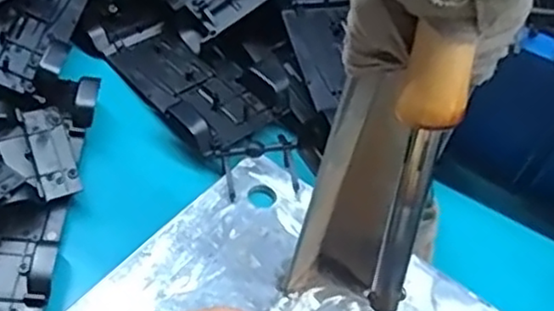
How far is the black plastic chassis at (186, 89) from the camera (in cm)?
47.1
